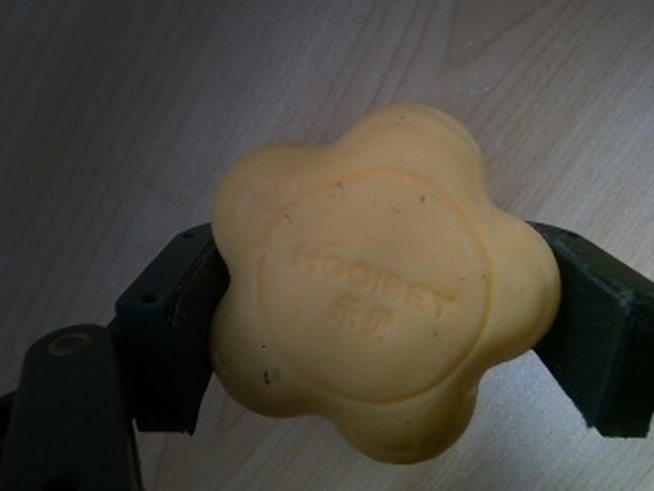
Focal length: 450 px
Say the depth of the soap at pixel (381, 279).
63 mm.
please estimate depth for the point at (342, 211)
64 mm.
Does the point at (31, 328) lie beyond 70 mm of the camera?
Yep.
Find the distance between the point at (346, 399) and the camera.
65 mm.
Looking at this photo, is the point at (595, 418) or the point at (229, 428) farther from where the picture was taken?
The point at (229, 428).
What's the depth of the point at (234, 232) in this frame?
70 mm.
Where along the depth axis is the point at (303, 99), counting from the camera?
107 mm.
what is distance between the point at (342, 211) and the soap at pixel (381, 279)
11 mm.
